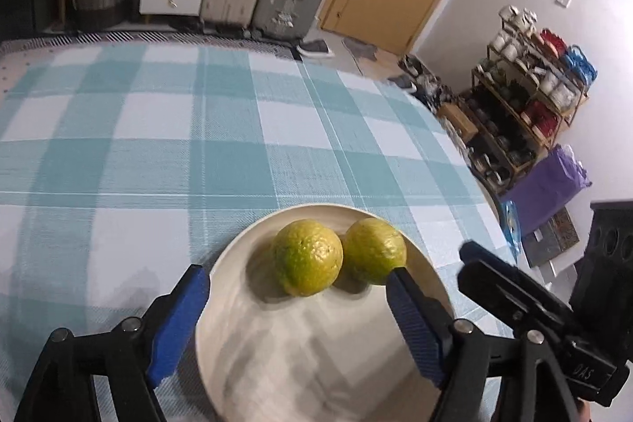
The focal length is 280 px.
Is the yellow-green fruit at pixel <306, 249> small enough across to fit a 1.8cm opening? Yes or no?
No
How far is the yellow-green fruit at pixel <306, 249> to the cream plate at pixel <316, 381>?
9cm
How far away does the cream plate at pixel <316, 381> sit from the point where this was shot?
15cm
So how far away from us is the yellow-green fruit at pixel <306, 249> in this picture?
16cm
